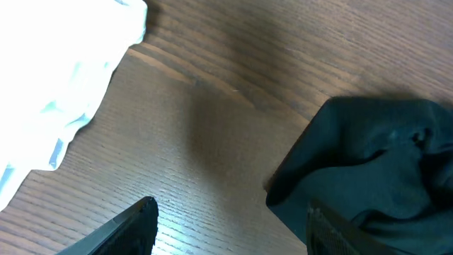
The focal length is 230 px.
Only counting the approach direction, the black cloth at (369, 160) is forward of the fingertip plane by 0.106 m.
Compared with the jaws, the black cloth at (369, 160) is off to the right.
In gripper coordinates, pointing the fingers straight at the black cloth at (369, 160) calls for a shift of 0.131 m to the right and 0.048 m down.
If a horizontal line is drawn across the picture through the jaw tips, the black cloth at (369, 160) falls above it.
